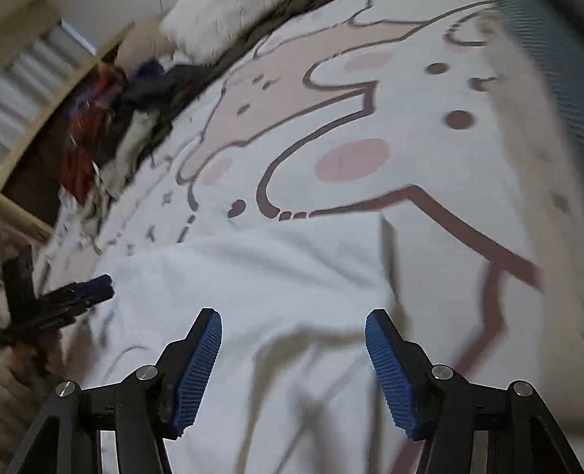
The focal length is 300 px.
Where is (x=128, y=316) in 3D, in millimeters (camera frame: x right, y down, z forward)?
(-186, 90, 291)

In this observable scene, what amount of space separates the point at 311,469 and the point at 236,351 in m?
0.094

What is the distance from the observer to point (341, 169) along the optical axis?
8.87 inches

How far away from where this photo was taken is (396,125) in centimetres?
21.6

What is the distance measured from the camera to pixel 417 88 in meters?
0.225

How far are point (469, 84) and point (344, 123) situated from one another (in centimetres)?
12.2

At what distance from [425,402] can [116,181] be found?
0.699 metres

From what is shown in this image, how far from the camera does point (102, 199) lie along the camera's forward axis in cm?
56.0

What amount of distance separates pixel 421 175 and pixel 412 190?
0.014 m

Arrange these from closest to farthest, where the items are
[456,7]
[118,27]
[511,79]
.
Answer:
[511,79], [456,7], [118,27]

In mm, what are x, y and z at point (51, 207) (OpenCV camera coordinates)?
(-784, -97, 724)

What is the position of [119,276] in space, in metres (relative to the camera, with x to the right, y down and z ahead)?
(-0.230, 0.052, 0.345)

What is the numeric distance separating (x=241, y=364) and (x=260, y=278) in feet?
0.202

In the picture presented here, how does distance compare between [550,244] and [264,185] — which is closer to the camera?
[550,244]

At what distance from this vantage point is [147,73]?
0.672 meters

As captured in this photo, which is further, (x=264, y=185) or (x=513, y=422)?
(x=264, y=185)

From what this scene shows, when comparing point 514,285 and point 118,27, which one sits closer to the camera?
point 514,285

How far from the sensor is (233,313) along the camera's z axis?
0.204 metres

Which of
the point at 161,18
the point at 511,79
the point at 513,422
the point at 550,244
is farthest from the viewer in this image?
the point at 161,18

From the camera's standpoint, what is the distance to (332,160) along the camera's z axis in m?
0.236

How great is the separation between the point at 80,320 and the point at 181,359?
438 mm

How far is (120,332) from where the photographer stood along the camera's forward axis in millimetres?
288

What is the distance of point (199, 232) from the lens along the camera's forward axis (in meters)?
0.296
